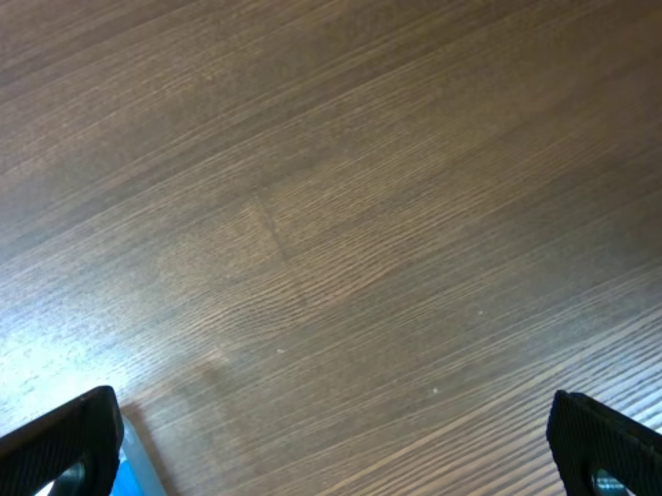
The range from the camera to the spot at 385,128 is 347 millimetres.
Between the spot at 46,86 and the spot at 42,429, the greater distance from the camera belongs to the spot at 46,86.
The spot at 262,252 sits 347 millimetres from the camera.
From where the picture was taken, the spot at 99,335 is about 351 millimetres away.
